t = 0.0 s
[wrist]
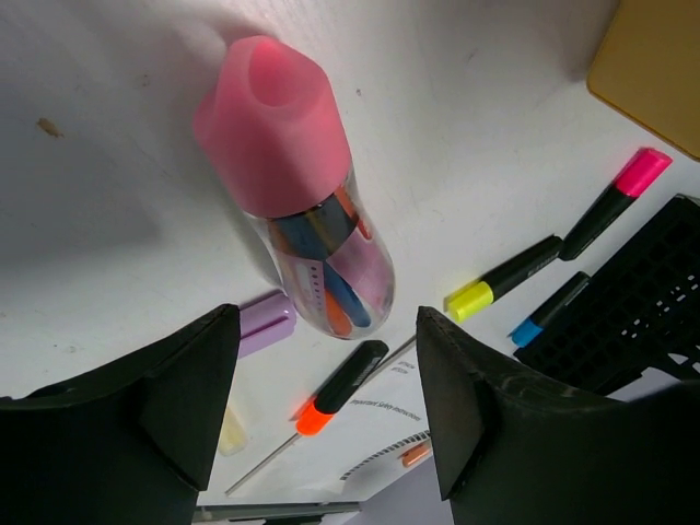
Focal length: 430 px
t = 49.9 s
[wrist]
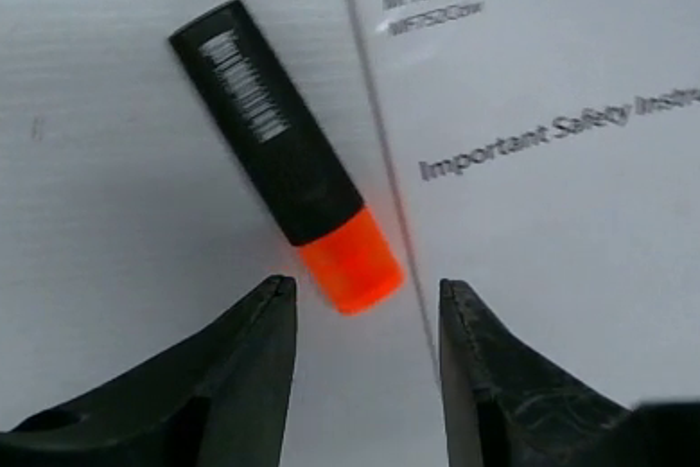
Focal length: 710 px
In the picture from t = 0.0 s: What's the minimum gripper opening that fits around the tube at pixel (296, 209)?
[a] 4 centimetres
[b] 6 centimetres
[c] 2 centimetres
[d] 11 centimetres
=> a
